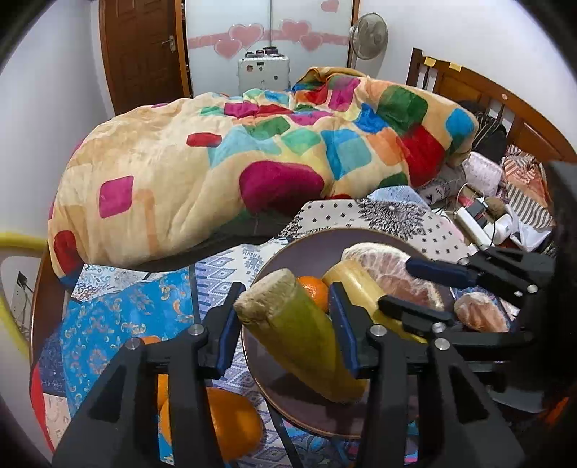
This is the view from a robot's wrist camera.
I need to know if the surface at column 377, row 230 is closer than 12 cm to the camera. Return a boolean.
False
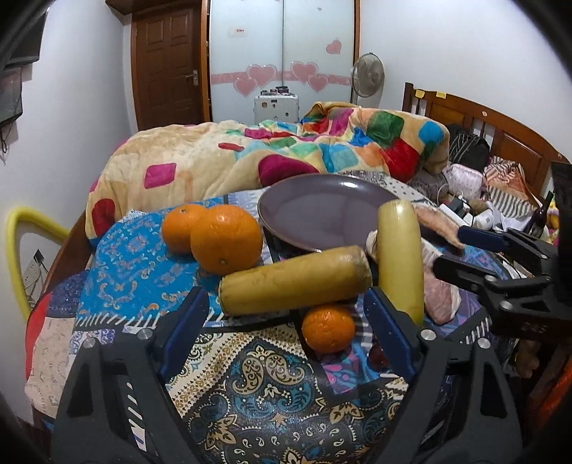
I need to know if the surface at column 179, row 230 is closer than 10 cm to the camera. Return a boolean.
False
